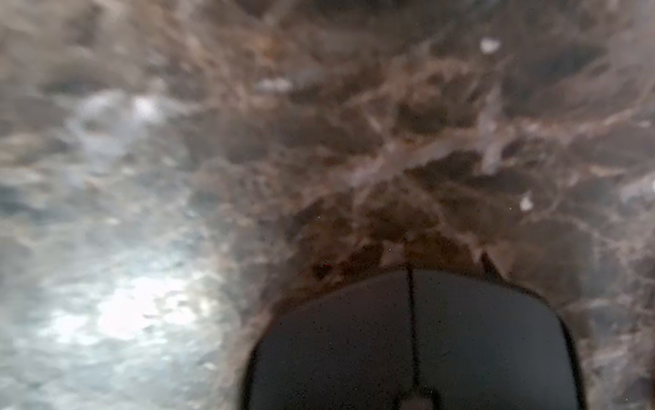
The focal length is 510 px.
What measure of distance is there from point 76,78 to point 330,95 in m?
0.037

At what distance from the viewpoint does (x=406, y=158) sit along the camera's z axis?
0.081 metres

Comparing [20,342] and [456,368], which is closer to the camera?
[456,368]

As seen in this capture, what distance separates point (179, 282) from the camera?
9.3 cm

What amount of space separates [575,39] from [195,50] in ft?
0.186

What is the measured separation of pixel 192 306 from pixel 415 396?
42 mm

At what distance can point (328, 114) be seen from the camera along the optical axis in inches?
3.13

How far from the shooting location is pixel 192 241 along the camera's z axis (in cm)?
9.0

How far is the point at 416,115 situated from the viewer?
0.078 meters

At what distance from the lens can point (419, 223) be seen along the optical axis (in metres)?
0.085

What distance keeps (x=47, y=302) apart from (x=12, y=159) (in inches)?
0.94

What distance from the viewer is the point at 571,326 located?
3.59 inches

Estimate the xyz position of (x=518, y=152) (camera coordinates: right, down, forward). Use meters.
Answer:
(0.032, -0.008, 0.079)

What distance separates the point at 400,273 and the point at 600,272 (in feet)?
0.125

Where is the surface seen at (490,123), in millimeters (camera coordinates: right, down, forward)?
(26, -12, 77)

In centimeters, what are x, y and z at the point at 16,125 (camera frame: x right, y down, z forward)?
(-4.5, -1.1, 8.5)

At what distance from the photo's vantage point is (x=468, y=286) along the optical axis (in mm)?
80

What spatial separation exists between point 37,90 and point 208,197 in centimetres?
2.8

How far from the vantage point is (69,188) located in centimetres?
8.8

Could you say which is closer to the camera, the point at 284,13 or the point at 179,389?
the point at 284,13

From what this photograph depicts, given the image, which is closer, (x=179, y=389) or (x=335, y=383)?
(x=335, y=383)
